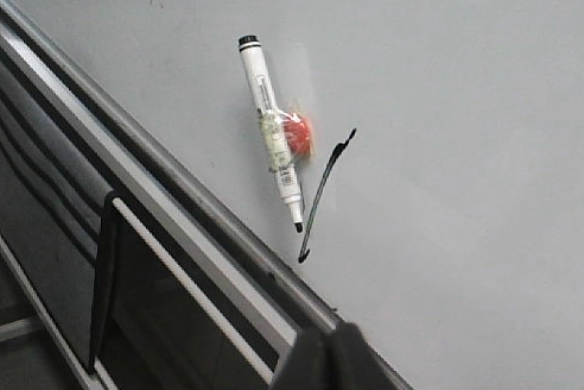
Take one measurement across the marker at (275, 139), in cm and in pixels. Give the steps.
Physical size ~ 13.4 cm
Edge pixels: (247, 35), (300, 230)
Size in pixels = sqrt((300 - 247)**2 + (230 - 35)**2) = 202 px
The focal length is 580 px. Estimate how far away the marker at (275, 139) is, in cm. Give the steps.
Depth = focal length * physical size / size in pixels = 580 * 13.4 / 202 = 38.5 cm
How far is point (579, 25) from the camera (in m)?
0.257
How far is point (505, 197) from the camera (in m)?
0.298
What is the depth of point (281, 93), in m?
0.405
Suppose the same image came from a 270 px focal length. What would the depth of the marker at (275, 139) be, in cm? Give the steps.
Depth = focal length * physical size / size in pixels = 270 * 13.4 / 202 = 17.9 cm
